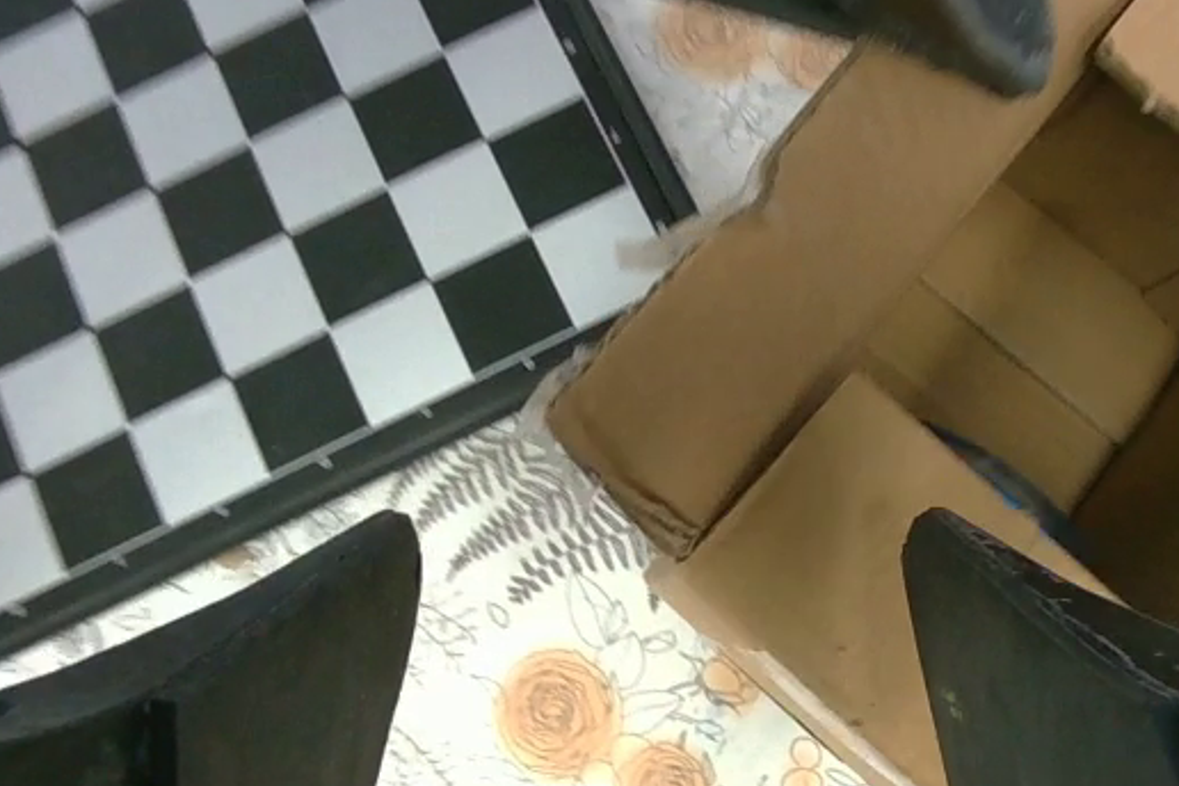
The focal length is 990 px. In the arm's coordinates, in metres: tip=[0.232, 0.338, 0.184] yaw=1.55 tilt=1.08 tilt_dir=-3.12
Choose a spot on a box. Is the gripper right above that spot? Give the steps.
Box: pixel (1143, 273)
Where the gripper would land: (668, 540)
Gap right in the image ≈ 0.134 m
Gap up in the image ≈ 0.088 m
Image right, in the arm's axes = (cos(yaw), sin(yaw)) = (cos(1.55), sin(1.55)) = (0.021, 1.000)
Image up, in the arm's axes = (-sin(yaw), cos(yaw)) = (-1.000, 0.021)
Move = gap right * image right + gap up * image up = 0.134 * (0.021, 1.000) + 0.088 * (-1.000, 0.021) = (-0.085, 0.136) m
Goal = tip + move = (0.232, 0.338) + (-0.085, 0.136) = (0.147, 0.474) m
Length of the move = sqrt((-0.085)^2 + 0.136^2) = 0.160 m
Lined up (within 0.02 m)? 0.160 >= 0.02, so no
